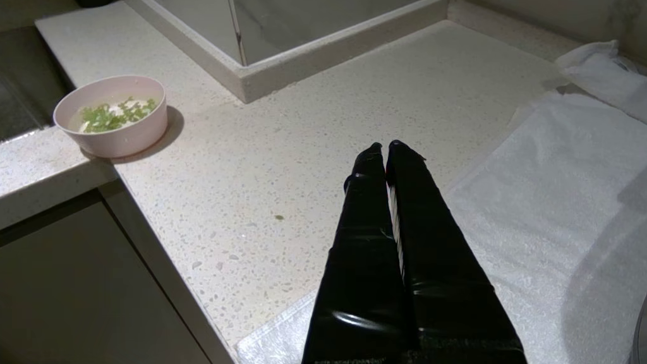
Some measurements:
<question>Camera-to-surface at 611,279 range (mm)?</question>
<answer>About 309 millimetres</answer>
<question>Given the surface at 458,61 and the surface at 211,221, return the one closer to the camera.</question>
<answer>The surface at 211,221</answer>
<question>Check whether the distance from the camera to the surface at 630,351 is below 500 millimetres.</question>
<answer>Yes</answer>
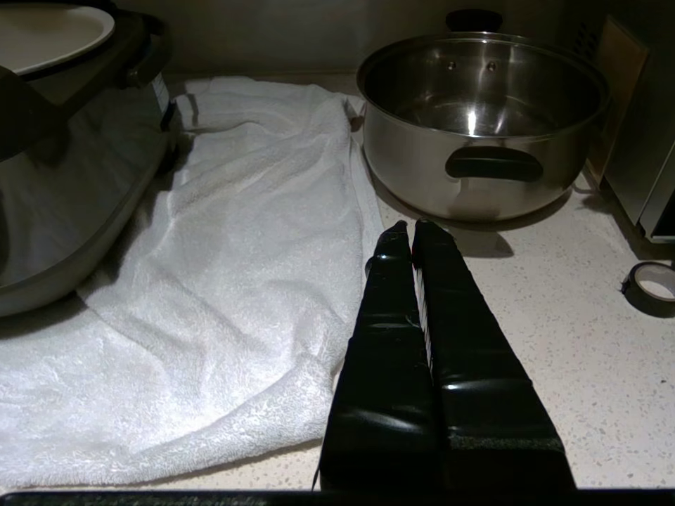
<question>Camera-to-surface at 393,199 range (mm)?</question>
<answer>About 481 millimetres</answer>
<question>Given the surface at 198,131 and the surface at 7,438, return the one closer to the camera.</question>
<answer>The surface at 7,438</answer>
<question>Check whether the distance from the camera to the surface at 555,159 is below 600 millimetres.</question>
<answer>Yes</answer>
